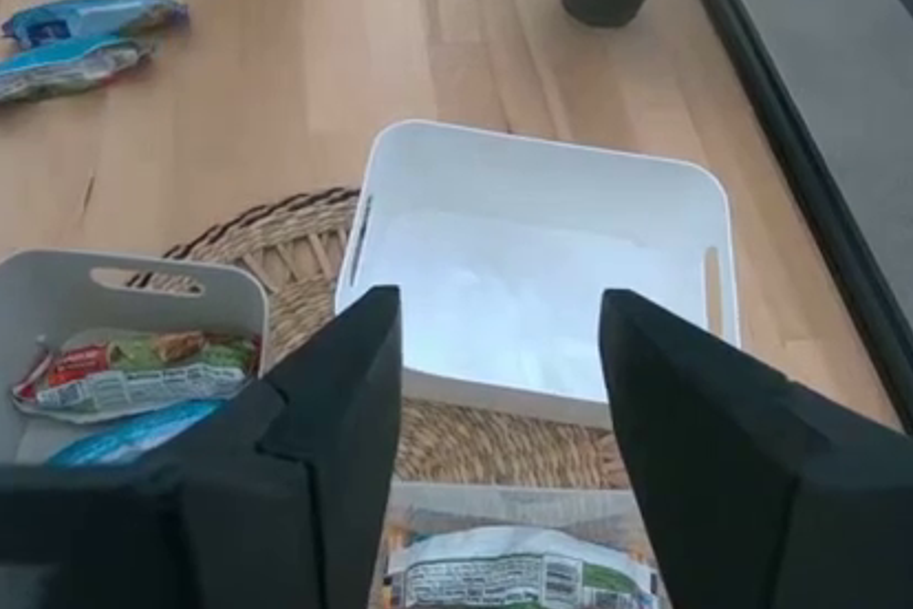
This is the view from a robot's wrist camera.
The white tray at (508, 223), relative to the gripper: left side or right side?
Relative to the end effector, the white tray at (508, 223) falls on the right.
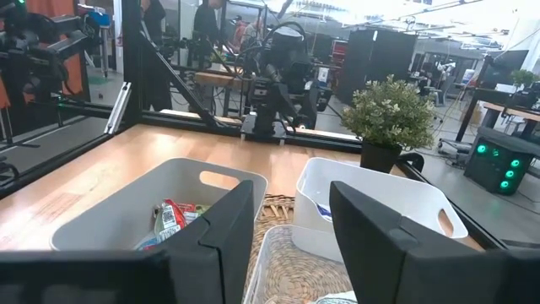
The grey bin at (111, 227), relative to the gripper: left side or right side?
Relative to the end effector, the grey bin at (111, 227) falls on the left.
